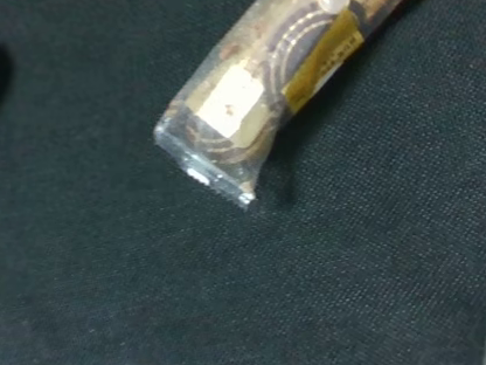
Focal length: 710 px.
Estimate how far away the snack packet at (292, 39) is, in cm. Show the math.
Physical size: about 4.4 cm
Opposite edges: (251, 6), (333, 73)
Size in pixels = sqrt((333 - 251)^2 + (73 - 6)^2) = 106 px
Depth = focal length * physical size / size in pixels = 710 * 4.4 / 106 = 29.5 cm
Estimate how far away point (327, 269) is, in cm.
30.1
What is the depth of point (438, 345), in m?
0.29
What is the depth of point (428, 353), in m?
0.29
